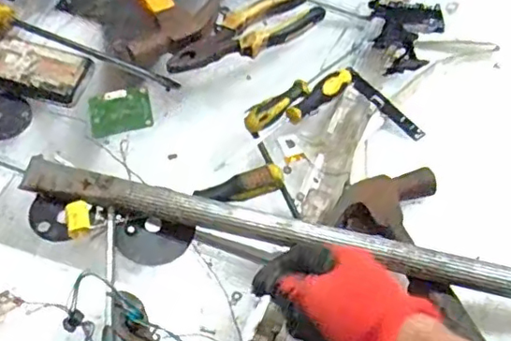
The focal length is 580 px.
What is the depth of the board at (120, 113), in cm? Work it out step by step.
Edges: (88, 119), (151, 104)
Actual size: about 6.2 cm
Size in pixels = sqrt((151 - 88)^2 + (119 - 104)^2) = 65 px
Depth = focal length * actual size / size in pixels = 580 * 6.2 / 65 = 55.3 cm
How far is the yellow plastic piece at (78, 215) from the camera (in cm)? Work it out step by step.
Edges: (77, 200), (77, 234)
Actual size: about 2.9 cm
Size in pixels = 234 - 200 = 34 px
Depth = focal length * actual size / size in pixels = 580 * 2.9 / 34 = 49.5 cm
